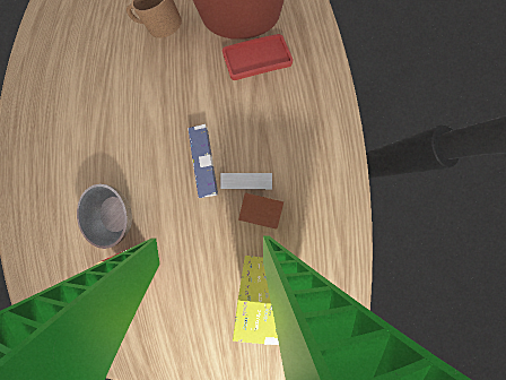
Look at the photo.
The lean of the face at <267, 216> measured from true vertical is 90 deg.
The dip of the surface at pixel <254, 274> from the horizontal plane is 90 deg.
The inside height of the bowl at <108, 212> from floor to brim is 0.046 meters.
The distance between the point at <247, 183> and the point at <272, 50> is 0.251 meters.
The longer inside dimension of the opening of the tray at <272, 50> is 0.107 meters.
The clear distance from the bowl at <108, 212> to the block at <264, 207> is 0.180 meters.
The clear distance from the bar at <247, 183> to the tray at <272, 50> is 0.167 meters.
